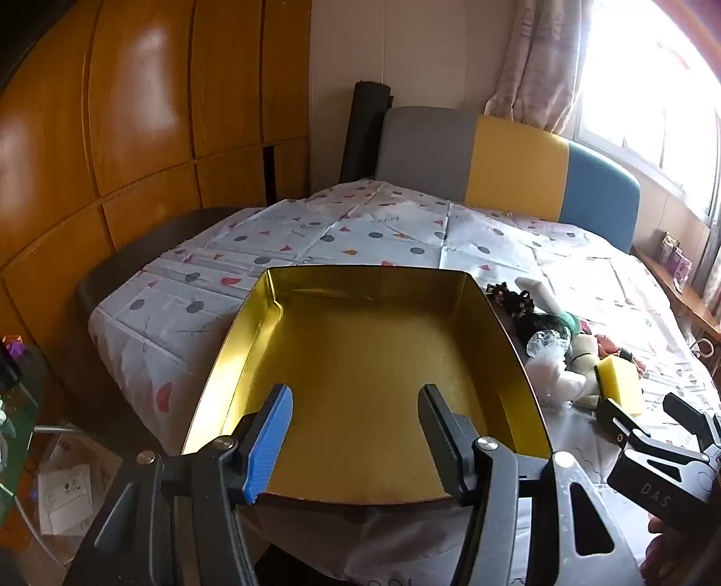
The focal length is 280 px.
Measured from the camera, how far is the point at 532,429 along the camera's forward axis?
0.590 ft

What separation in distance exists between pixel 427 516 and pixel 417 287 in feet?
0.909

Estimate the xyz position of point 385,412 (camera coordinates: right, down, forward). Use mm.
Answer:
(29, 90, 243)

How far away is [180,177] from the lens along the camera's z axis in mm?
722

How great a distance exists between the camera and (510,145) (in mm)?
752

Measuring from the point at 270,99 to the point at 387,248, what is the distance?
3.400ft

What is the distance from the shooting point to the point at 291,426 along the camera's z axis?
0.230 meters

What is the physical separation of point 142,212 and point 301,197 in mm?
907

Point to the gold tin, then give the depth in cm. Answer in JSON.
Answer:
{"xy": [360, 360], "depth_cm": 29.3}

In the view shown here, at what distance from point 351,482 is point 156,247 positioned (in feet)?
2.280

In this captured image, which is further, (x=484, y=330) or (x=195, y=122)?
(x=195, y=122)

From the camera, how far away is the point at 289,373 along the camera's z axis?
0.909 ft

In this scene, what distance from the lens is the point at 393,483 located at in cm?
18.9

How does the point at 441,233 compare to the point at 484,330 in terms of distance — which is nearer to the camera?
the point at 484,330

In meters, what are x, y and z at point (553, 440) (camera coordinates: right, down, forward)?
(0.203, 0.128, 0.207)

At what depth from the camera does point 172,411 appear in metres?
0.230

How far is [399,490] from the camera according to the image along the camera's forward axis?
18.4 centimetres

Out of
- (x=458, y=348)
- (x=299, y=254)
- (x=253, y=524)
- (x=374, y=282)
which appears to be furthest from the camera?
(x=299, y=254)
